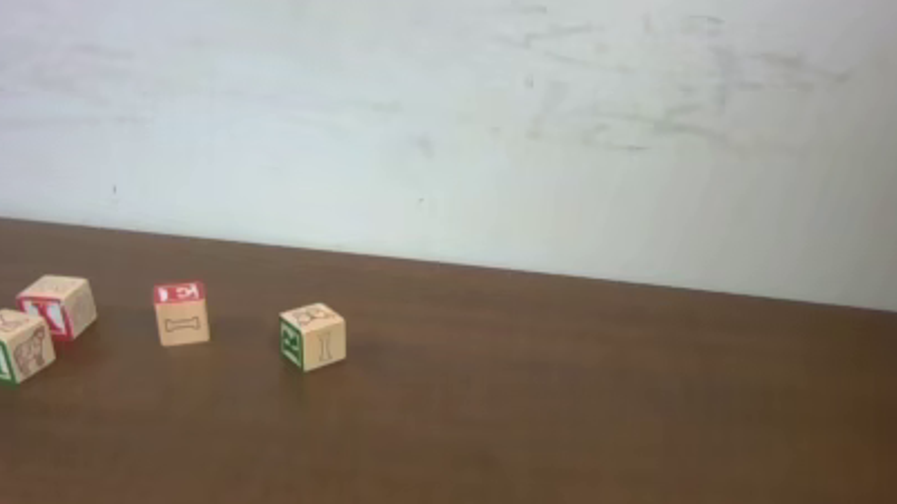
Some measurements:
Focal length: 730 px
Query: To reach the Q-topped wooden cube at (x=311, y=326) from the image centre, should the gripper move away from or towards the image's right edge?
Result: Away from
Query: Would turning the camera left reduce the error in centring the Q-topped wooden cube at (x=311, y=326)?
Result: Yes
